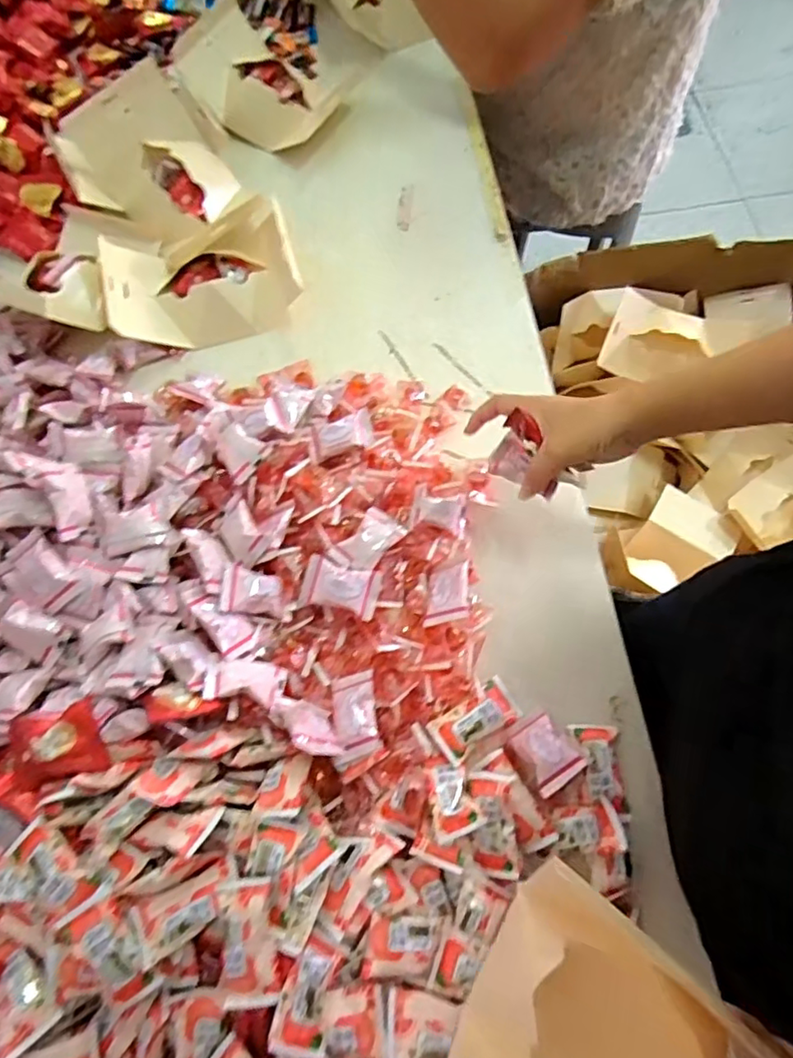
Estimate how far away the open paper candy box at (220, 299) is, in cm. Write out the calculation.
Edge pixels: (104, 307), (295, 256)
Real span ≈ 21.7 cm
Span in pixels = sqrt((295 - 104)^2 + (307 - 256)^2) = 198 px
Focal length ≈ 580 px
Distance = focal length * real span / span in pixels = 580 * 21.7 / 198 = 63.6 cm
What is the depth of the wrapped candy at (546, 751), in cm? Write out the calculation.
Edge pixels: (518, 725), (567, 784)
Real span ≈ 6.2 cm
Span in pixels = sqrt((567 - 518)^2 + (784 - 725)^2) = 77 px
Distance = focal length * real span / span in pixels = 580 * 6.2 / 77 = 46.7 cm
